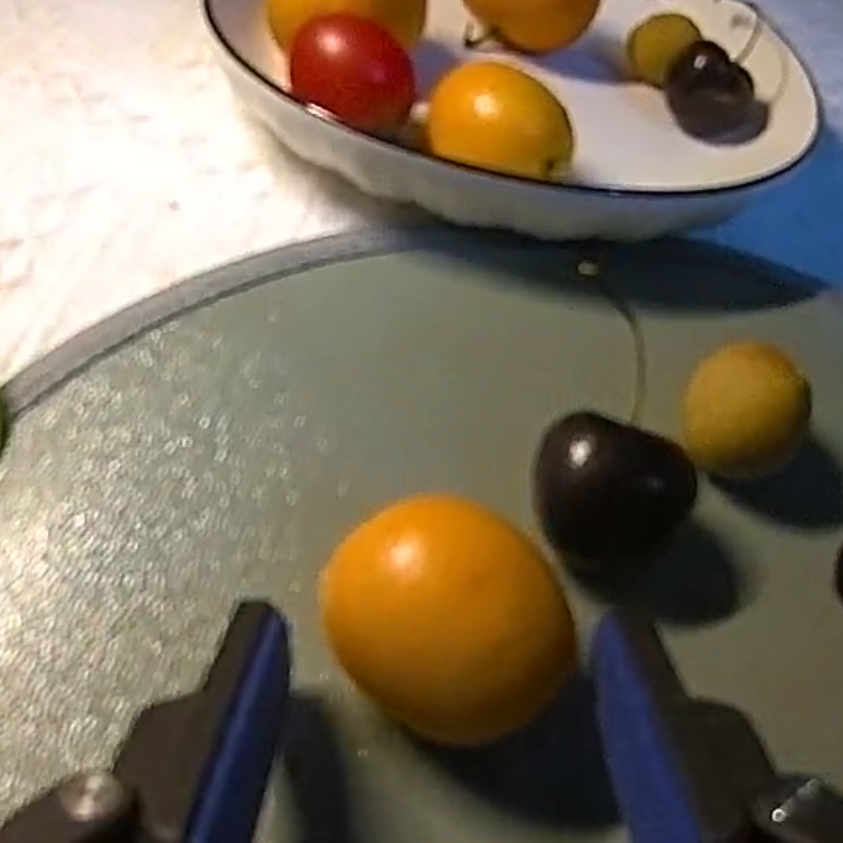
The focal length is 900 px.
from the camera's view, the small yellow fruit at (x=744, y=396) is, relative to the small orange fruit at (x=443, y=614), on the right.
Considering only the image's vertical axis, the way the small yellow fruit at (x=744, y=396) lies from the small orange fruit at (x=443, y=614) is up.
